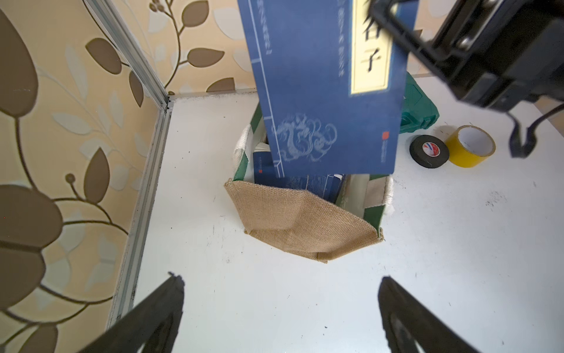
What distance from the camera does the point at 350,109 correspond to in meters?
0.192

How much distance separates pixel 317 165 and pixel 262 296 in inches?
11.29

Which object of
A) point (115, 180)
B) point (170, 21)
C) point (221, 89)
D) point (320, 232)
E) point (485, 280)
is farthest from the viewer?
point (221, 89)

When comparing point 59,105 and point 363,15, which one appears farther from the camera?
point 59,105

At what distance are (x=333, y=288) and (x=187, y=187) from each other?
0.395 metres

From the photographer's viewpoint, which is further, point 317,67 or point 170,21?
point 170,21

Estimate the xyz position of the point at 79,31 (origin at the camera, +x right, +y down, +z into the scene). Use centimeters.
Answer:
(-38.6, -26.0, 37.7)

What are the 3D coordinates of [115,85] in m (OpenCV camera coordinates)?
(-0.395, -0.201, 0.466)

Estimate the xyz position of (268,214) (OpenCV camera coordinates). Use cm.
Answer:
(-1.8, 5.4, 29.4)

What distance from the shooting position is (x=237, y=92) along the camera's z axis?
638mm

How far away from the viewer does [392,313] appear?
84 millimetres

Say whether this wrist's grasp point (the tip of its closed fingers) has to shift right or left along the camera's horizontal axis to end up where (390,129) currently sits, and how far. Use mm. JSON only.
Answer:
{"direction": "right", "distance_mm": 110}

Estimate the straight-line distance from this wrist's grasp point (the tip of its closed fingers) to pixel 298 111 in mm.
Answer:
157

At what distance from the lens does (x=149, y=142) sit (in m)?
0.588

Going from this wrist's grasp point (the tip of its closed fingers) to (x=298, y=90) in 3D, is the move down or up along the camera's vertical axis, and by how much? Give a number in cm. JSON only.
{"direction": "up", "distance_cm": 12.8}

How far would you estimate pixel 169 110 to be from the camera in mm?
617

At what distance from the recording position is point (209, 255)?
41.9cm

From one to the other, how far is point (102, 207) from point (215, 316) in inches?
12.44

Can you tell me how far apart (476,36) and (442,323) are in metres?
0.174

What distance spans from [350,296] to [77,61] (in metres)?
0.664

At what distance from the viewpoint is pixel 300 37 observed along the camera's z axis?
0.551 ft

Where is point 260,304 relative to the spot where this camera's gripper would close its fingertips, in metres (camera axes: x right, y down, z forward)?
(-0.039, 0.181, 0.282)

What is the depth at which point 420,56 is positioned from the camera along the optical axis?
0.153 meters

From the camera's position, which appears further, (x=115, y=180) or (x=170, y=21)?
(x=170, y=21)

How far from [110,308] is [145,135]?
0.408 metres

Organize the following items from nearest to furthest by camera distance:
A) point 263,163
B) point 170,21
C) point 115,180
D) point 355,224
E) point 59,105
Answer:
point 355,224 < point 263,163 < point 59,105 < point 115,180 < point 170,21

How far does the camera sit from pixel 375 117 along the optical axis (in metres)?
0.192
